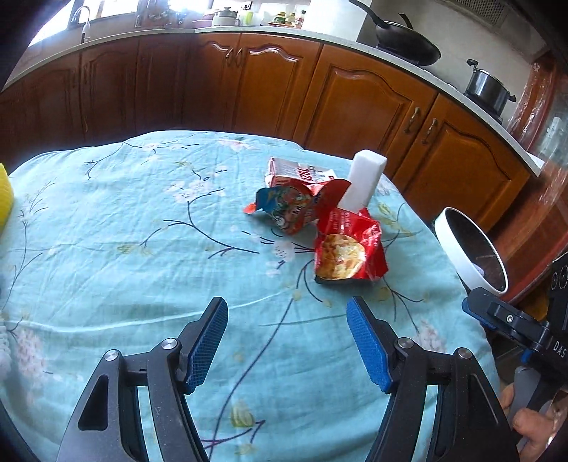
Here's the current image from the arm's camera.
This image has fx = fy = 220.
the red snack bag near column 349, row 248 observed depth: 0.195 meters
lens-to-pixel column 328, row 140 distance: 0.865 meters
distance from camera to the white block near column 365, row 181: 0.231 meters
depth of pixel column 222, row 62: 0.887 meters
